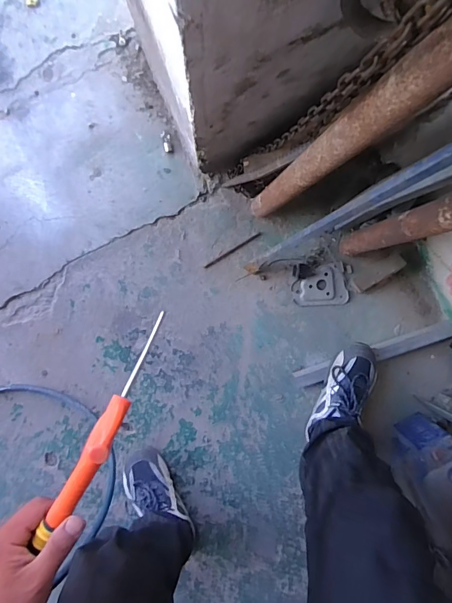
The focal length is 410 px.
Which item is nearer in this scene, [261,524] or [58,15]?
[58,15]

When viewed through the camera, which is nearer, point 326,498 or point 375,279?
point 326,498

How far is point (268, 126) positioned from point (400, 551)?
658 mm

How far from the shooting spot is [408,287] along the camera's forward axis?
944mm

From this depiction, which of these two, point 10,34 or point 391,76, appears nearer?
point 391,76

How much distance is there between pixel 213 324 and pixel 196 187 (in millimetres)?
306

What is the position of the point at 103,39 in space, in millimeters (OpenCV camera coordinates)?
(-256, -547, 854)

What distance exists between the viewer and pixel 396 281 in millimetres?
938

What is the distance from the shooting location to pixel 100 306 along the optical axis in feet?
2.96

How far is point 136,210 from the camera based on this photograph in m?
0.88

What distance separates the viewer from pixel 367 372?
2.908ft

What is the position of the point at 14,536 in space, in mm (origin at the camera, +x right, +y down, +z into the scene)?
(-199, 220, 382)

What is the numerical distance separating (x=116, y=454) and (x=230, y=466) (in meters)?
0.27

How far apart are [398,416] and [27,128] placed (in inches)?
42.70

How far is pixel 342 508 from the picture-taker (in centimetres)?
60.9

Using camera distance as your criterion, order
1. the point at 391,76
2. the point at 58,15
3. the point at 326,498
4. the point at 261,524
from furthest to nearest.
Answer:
the point at 261,524 > the point at 58,15 > the point at 326,498 > the point at 391,76

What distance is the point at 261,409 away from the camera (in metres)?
0.97

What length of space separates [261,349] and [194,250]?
0.894 feet

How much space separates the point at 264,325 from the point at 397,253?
0.34m

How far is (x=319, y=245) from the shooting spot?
91.8cm

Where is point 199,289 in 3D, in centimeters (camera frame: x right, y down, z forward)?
(-6.0, -2.6, 91.8)

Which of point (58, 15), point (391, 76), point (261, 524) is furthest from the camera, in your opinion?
point (261, 524)

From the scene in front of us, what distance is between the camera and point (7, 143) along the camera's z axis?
0.87 metres
